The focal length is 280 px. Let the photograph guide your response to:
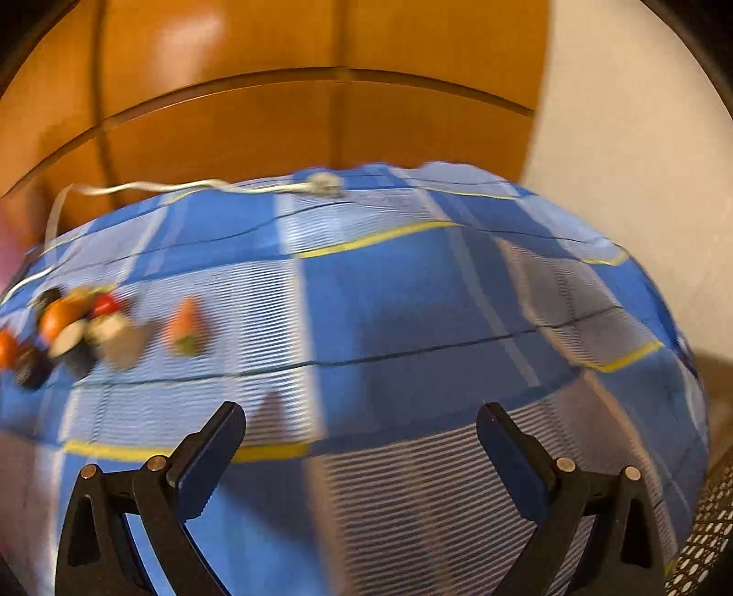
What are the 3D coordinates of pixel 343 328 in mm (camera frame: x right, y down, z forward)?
(-10, 6, 171)

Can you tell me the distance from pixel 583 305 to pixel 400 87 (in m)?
0.386

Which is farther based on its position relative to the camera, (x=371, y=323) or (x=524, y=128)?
(x=524, y=128)

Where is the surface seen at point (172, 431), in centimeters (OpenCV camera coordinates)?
(-9.7, 5.8, 11.3)

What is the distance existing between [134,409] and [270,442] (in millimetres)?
87

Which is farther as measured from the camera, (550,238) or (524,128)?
(524,128)

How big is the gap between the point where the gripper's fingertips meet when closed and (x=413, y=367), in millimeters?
38

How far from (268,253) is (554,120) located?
574 millimetres

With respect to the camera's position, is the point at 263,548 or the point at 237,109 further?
the point at 237,109

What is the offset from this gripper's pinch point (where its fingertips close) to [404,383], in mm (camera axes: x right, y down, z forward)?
(23, -2, 17)

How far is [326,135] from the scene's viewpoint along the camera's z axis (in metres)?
0.353

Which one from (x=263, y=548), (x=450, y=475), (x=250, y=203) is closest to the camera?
(x=263, y=548)

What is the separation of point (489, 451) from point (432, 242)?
166 mm

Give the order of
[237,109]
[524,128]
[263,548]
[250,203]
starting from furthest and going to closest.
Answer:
[524,128] > [237,109] > [250,203] > [263,548]

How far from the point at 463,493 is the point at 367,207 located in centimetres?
22.4

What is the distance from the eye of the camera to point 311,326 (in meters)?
0.170

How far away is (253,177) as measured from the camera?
0.368 meters

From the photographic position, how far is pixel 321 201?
0.240 meters

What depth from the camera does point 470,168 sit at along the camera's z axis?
41.0 cm

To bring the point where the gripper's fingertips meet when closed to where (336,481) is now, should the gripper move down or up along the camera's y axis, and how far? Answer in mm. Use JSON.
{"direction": "down", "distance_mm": 34}

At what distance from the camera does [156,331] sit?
0.158 m

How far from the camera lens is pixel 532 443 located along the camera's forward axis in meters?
0.071

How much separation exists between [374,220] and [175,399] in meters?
0.199

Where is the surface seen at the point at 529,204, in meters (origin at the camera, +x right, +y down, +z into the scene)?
(0.260, -0.176, 0.351)

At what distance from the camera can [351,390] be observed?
14.1cm

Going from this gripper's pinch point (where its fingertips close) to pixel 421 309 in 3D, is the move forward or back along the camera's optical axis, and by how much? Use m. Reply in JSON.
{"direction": "forward", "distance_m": 0.056}

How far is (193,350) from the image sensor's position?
0.145 m
